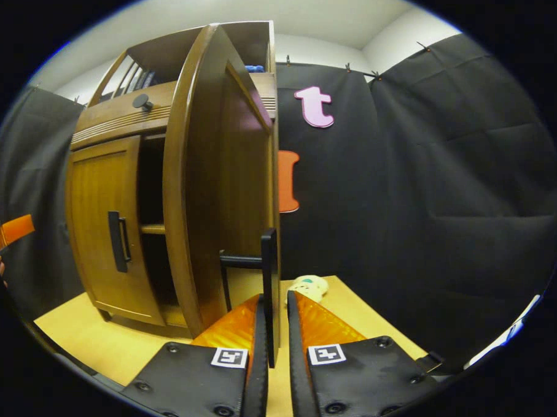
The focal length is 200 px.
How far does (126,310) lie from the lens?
34.3 cm

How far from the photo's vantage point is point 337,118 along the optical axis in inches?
34.29

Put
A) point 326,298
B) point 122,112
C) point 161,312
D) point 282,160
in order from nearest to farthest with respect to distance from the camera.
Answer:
point 122,112, point 161,312, point 326,298, point 282,160

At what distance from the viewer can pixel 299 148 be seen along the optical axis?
874 mm

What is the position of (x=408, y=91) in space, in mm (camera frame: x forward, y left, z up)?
(700, -720, 723)

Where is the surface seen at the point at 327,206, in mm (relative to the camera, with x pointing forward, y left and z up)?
(906, -232, 8)

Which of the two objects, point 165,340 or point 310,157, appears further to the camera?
point 310,157

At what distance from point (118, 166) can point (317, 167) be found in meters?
0.790

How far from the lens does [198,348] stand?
2.32 inches

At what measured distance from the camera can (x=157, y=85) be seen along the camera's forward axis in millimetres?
302

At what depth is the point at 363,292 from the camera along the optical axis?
917 millimetres

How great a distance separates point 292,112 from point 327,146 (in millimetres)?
257

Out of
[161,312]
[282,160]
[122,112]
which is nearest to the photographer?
[122,112]

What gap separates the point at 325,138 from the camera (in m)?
0.878

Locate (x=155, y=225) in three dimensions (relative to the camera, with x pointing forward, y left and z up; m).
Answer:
(0.373, 0.274, -0.042)

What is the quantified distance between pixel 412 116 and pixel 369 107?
25.7 cm

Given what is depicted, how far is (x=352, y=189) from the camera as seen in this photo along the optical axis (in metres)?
0.903

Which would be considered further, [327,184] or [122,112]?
[327,184]

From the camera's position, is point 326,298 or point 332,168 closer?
point 326,298

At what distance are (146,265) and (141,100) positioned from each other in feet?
1.343

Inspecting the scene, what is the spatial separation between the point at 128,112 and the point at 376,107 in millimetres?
1166

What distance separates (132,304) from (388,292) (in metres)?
1.102

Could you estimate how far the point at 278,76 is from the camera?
2.718ft
